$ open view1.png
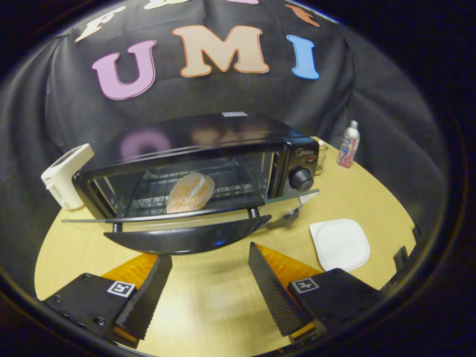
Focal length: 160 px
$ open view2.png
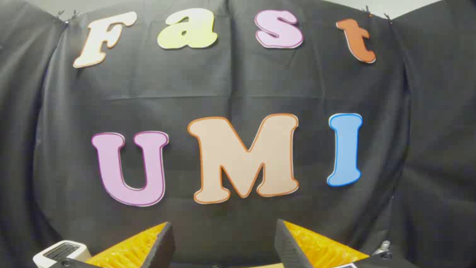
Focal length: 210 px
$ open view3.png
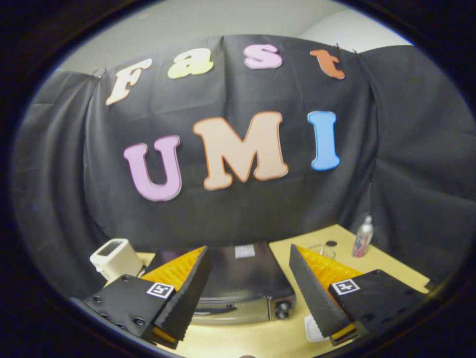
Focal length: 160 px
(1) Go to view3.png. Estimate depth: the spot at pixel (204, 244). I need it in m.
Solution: I'd estimate 0.70 m.
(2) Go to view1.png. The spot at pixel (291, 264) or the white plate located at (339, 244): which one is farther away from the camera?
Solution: The farther one is the white plate located at (339, 244).
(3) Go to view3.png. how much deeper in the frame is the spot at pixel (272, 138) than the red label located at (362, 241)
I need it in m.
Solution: The gap is 0.22 m.
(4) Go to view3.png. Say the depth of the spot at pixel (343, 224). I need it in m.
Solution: Roughly 0.75 m from the viewpoint.
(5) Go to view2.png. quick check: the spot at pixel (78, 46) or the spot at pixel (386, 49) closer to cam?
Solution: Should be the spot at pixel (78, 46).
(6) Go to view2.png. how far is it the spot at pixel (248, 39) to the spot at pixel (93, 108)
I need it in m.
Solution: The distance is about 0.63 m.
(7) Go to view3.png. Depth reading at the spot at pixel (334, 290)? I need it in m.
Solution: That's 0.05 m.
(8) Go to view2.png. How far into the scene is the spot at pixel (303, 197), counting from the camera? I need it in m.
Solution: It's 0.67 m away.
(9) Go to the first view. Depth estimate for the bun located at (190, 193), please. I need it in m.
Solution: It's roughly 0.21 m from the lens.
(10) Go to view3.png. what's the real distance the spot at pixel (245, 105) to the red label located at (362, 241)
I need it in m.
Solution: approx 0.75 m
